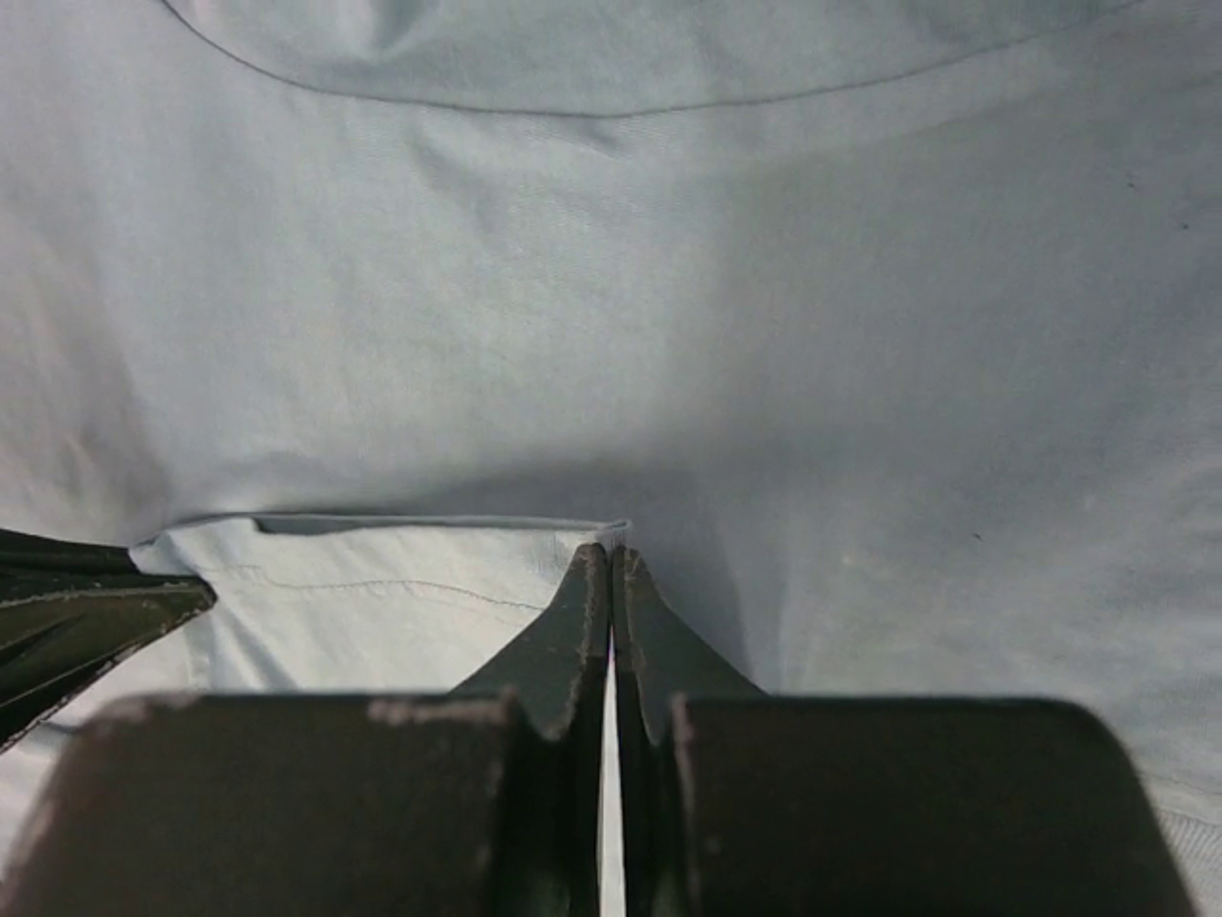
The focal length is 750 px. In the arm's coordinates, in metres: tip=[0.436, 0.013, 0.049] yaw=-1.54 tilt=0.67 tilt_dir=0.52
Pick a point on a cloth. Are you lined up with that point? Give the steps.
Cloth: pixel (829, 291)
Spot straight below the gripper: (660, 508)
Error right in the image ≈ 0.036 m
Error up in the image ≈ 0.052 m
Image right, in the arm's axes = (cos(yaw), sin(yaw)) = (cos(-1.54), sin(-1.54)) = (0.031, -1.000)
Image up, in the arm's axes = (-sin(yaw), cos(yaw)) = (1.000, 0.031)
Move = error right × image right + error up × image up = 0.036 × (0.031, -1.000) + 0.052 × (1.000, 0.031) = (0.053, -0.034) m
Target = tip + move = (0.436, 0.013) + (0.053, -0.034) = (0.489, -0.021) m
Length of the move = √(0.053² + (-0.034)²) = 0.063 m
Lined up (within 0.02 m)? 0.063 ≥ 0.02, so no
